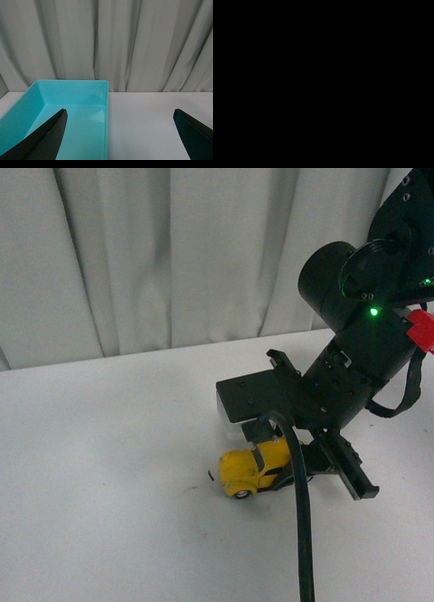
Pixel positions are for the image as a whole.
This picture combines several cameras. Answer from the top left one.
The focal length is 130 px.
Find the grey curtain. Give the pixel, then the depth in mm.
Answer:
(109, 43), 420 mm

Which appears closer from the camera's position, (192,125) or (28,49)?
(192,125)

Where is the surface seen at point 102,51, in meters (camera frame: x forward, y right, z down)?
(0.436, -0.013, -0.098)

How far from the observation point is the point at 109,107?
47.3cm

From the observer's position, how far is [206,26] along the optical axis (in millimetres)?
406

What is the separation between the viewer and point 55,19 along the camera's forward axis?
398 millimetres

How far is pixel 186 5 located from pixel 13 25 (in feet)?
1.71

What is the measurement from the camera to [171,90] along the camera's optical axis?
0.56 meters

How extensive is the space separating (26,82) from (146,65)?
1.555 ft

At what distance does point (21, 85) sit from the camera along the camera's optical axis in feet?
1.74

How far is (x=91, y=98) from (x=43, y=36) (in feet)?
0.82

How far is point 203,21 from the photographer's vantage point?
15.29 inches

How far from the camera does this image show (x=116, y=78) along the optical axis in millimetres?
518

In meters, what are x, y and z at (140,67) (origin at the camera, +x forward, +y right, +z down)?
(0.477, 0.122, -0.051)

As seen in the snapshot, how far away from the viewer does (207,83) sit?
53.1cm

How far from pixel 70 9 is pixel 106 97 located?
0.27 meters

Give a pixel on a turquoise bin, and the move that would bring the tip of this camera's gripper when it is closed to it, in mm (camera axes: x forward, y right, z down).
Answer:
(85, 128), offset (292, -72, 117)

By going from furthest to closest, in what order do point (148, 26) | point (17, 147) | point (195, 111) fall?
point (195, 111) → point (148, 26) → point (17, 147)

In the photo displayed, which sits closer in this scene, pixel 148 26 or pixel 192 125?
pixel 192 125
